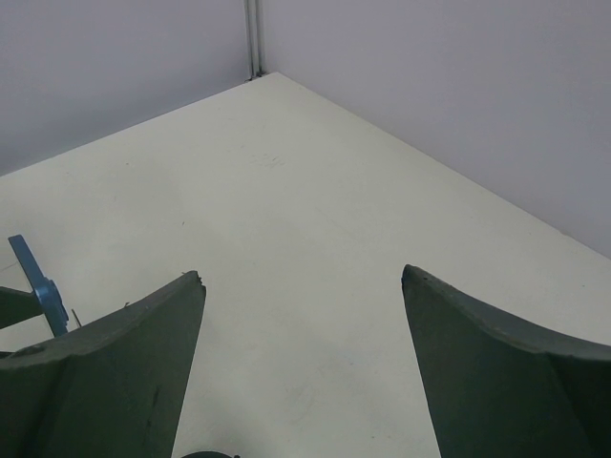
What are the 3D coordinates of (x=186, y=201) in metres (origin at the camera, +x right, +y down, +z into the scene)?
(-0.190, -0.051, 0.591)

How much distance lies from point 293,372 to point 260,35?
2.554ft

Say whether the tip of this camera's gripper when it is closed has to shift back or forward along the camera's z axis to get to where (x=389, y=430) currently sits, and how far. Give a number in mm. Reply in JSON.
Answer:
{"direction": "forward", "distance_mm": 229}

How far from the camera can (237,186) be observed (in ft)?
2.031

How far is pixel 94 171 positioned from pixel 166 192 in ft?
0.478

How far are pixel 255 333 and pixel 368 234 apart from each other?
22.3 cm

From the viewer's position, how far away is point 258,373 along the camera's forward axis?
414 mm

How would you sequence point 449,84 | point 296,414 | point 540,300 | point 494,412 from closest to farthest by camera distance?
point 494,412 → point 296,414 → point 540,300 → point 449,84

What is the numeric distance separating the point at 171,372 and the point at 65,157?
0.688 m

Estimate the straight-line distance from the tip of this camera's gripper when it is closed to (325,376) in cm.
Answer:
30.0

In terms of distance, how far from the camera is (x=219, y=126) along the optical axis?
2.407 feet

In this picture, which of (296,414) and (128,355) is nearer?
(128,355)

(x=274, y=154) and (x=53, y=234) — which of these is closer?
(x=53, y=234)

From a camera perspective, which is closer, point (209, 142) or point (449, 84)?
point (449, 84)

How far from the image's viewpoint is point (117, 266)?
1.650 ft

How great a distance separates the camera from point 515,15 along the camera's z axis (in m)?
0.481

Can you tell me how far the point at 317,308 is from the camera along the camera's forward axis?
18.53 inches

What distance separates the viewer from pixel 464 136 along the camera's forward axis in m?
0.621

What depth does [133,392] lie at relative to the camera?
3.50 inches

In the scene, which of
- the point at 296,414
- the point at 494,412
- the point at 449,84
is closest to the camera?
the point at 494,412

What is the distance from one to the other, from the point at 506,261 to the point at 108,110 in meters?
0.783

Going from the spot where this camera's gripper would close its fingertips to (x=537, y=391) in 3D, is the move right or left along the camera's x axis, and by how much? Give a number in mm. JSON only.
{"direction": "right", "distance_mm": 41}

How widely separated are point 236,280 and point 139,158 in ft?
1.068

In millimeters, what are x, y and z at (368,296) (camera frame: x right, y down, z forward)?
(81, 81, 485)

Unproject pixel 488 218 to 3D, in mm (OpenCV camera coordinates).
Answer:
(289, -26, 589)

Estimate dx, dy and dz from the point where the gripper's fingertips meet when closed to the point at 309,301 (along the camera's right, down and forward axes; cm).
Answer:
(0.6, 6.8, 32.8)

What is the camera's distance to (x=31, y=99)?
652 millimetres
